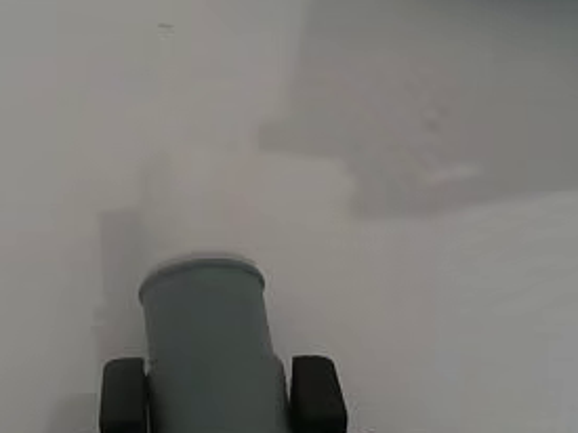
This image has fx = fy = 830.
When you look at this photo, can you tell me which of the two, the spot at column 515, row 242 or the smooth collar located at column 211, row 339, is positioned farther away from the camera that took it? Answer in a sentence.
When the spot at column 515, row 242 and the smooth collar located at column 211, row 339 are compared by camera distance, the farther is the spot at column 515, row 242.
Now find how far the spot at column 192, row 318 is from the smooth collar located at column 211, row 339. Answer in a sentence.
The distance of the smooth collar located at column 211, row 339 from the spot at column 192, row 318 is about 6 mm.
What distance is the spot at column 570, row 362 from the camera at? Answer in a sentence.
The spot at column 570, row 362 sits 169 mm from the camera.
Looking at this photo, is the spot at column 431, row 3 or the spot at column 72, row 175 farther from where the picture was taken? Answer in a sentence.
Of the two, the spot at column 431, row 3 and the spot at column 72, row 175, the farther is the spot at column 431, row 3.
Let me check the distance from the spot at column 431, row 3 to the spot at column 570, row 362. Answer in a sentence.
The direct distance between the spot at column 431, row 3 and the spot at column 570, row 362 works out to 99 mm.
Judging from the image, how far is the spot at column 72, row 175 from the spot at column 143, row 194? Answer in a sentence.
Measured in 3D, the distance from the spot at column 72, row 175 to the spot at column 143, row 194 is 15 mm.
